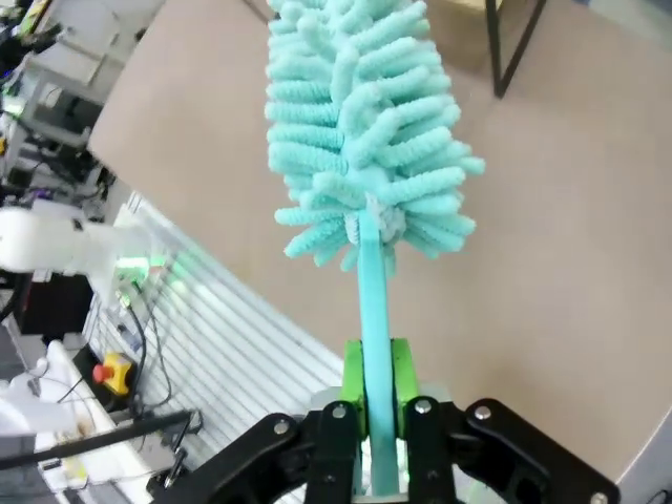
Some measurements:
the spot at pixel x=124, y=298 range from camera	748 mm.
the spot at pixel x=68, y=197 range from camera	1772 mm.
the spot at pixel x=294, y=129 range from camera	141 mm.
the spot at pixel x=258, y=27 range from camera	551 mm.
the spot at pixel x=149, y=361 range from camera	758 mm.
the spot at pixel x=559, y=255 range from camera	361 mm.
